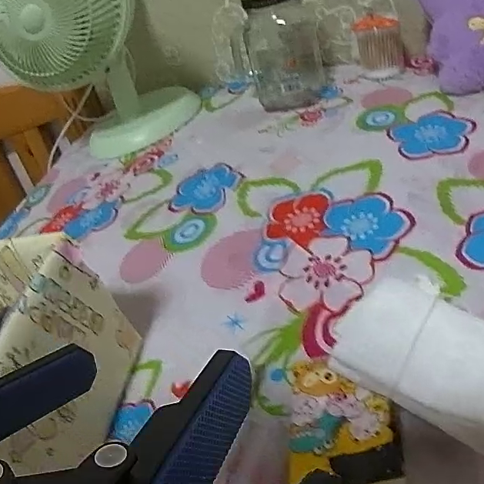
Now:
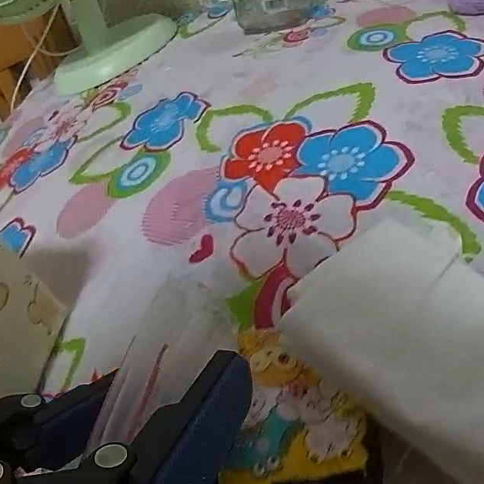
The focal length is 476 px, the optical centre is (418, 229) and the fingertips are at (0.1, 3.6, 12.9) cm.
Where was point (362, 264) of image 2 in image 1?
[380, 303]
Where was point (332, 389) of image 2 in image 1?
[364, 393]
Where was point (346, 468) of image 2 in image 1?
[379, 443]
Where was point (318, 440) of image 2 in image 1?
[357, 427]
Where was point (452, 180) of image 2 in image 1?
[445, 237]
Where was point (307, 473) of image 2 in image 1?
[352, 449]
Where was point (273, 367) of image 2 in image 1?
[321, 383]
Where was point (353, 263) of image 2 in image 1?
[374, 303]
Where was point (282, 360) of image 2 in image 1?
[327, 377]
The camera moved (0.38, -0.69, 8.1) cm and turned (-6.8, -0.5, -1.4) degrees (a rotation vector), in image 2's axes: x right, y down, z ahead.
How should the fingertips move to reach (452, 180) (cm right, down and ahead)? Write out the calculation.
Same point in image 1: (445, 237)
Lens distortion: small
Corrected for the turn = (445, 237) rotated by (6.8, 0.5, 1.4) degrees = (450, 181)
Disparity in x = 450 − 452 = -2 px, too small to triangulate
Depth by eye ≈ 24.5 cm
Right of the camera = (x − centre x) × depth ÷ focal length = (452 − 418) × 24.5 ÷ 476 = 1.8 cm
Down from the camera = (y − centre y) × depth ÷ focal length = (180 − 229) × 24.5 ÷ 476 = -2.5 cm
From the fingertips = (right, down, depth) − fingertips = (1.8, -2.5, 24.5) − (0.1, 3.6, 12.9) = (1.7, -6.1, 11.6) cm
Between the fingers? no
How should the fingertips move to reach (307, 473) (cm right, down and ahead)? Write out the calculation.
Same point in image 1: (352, 449)
Lens distortion: too large to triangulate
Depth by eye ≈ 12.5 cm
Right of the camera ≈ -3.3 cm
Down from the camera ≈ 7.2 cm
From the fingertips = (right, down, depth) − fingertips = (-3.3, 7.2, 12.5) − (0.1, 3.6, 12.9) = (-3.4, 3.6, -0.4) cm
Between the fingers? no
